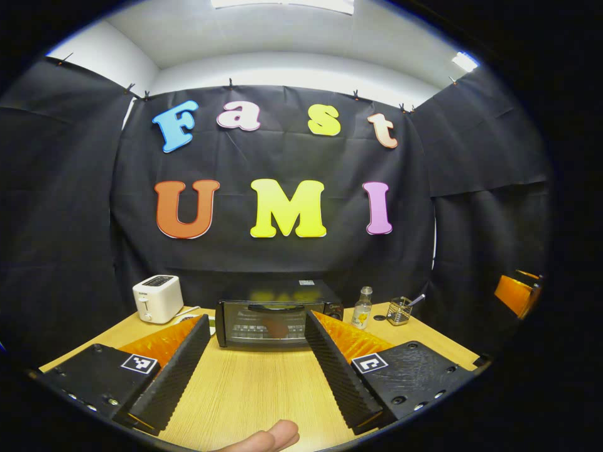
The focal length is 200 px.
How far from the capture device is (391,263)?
92.2cm

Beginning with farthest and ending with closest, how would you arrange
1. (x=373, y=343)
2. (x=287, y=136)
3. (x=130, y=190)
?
(x=287, y=136) > (x=130, y=190) > (x=373, y=343)

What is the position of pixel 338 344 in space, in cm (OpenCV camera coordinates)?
(2.5, 7.4, 9.4)

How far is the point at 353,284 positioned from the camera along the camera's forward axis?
88.9 cm

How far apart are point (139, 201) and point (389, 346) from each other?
0.964m

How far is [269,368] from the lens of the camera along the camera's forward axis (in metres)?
0.373

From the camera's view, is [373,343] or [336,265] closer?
[373,343]

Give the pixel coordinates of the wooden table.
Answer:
(250, 395)

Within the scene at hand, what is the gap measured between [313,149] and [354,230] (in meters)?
0.463

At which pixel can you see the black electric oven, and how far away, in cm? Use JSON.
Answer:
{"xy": [269, 323], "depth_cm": 43.7}

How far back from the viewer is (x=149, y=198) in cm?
69.7

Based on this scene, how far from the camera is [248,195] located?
2.667ft

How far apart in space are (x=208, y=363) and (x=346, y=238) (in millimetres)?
760

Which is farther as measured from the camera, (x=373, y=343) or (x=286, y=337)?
(x=286, y=337)

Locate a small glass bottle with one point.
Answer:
(361, 307)

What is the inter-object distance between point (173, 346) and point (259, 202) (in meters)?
0.778

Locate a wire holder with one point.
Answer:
[399,310]

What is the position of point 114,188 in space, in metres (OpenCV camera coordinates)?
(-0.831, -0.208, 0.598)

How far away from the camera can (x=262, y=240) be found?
80.6cm

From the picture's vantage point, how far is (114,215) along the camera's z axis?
0.606 meters

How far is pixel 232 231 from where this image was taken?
0.782 m

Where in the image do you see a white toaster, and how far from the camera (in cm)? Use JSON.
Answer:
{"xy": [157, 298], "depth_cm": 45.8}
